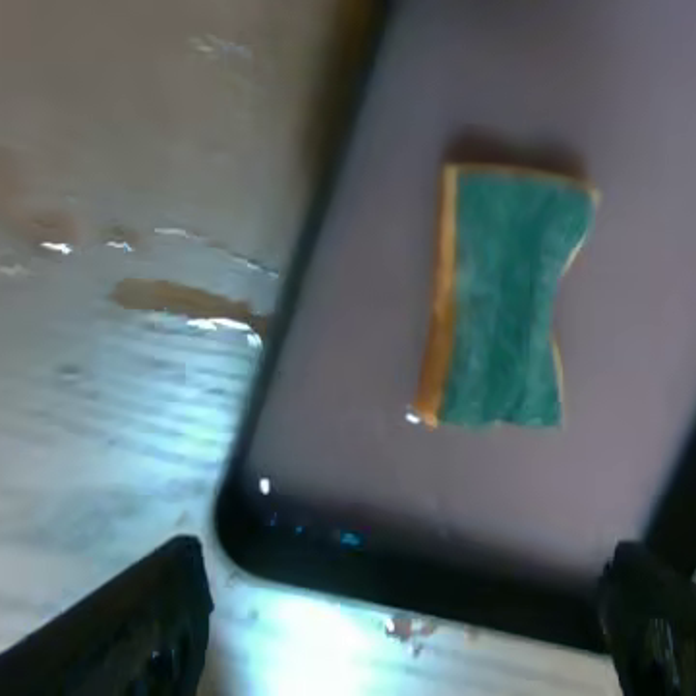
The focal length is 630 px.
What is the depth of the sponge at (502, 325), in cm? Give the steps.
Actual span ≈ 9.1 cm
Edges: (489, 424), (523, 169)
Span in the image = √((523 - 489)² + (424 - 169)²) = 257 px
Depth = focal length · actual span / span in the image = 630 · 9.1 / 257 = 22.3 cm
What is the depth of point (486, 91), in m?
0.22
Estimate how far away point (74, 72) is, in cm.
20.7
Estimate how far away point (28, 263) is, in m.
0.22
